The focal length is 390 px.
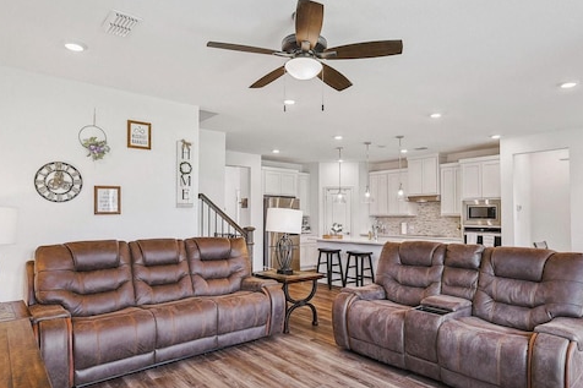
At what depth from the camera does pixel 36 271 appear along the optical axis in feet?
10.5

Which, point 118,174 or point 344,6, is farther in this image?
point 118,174

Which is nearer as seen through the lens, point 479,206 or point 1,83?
point 1,83

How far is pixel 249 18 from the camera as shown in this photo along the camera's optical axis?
2.64m

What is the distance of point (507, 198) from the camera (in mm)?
6436

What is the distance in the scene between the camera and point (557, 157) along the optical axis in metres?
6.80

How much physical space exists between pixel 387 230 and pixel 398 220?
37 centimetres

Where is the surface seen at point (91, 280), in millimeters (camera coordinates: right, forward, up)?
(-1736, 3389, -757)

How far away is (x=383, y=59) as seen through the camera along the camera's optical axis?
3265mm

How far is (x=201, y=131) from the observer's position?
6093 mm

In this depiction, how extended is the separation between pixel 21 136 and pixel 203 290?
2230mm

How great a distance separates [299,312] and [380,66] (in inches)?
131

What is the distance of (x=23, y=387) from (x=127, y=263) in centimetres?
252

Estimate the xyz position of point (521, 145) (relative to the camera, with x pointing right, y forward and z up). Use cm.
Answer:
(374, 623, 80)

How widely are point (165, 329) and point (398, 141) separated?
5061 millimetres

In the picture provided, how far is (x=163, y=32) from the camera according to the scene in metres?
2.86

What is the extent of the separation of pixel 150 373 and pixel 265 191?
5510mm

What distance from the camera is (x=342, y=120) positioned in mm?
5369

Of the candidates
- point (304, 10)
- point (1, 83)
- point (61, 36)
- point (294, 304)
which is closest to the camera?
point (304, 10)

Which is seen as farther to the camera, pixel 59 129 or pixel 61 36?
pixel 59 129

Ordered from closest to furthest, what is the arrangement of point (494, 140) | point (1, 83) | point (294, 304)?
1. point (1, 83)
2. point (294, 304)
3. point (494, 140)

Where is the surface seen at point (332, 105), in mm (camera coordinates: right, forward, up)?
(500, 4675, 1062)

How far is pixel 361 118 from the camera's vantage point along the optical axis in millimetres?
5239
